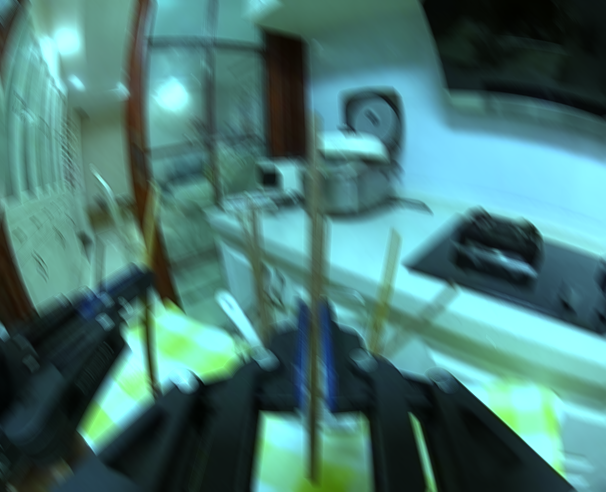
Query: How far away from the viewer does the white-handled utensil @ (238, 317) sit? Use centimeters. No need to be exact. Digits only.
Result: 26
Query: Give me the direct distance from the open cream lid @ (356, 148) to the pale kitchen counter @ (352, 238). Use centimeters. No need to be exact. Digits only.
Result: 28
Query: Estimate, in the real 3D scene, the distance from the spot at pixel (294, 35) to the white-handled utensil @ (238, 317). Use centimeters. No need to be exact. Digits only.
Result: 133
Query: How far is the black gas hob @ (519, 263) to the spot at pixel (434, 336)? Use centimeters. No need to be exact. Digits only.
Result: 26
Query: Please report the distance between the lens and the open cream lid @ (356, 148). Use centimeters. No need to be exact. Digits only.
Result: 70
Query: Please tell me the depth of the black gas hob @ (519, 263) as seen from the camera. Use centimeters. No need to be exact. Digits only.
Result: 40
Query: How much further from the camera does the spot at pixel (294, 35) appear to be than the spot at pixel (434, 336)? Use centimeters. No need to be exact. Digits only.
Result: 57
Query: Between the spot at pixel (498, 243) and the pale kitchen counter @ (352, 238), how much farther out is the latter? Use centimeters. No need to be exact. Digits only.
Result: 19
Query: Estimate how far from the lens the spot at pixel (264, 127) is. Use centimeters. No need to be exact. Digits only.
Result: 120
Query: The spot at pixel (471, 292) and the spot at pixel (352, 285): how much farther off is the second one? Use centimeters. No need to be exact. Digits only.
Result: 11
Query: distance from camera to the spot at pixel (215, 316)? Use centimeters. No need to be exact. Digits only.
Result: 131
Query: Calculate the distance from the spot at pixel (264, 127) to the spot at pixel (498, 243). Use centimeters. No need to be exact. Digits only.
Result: 115
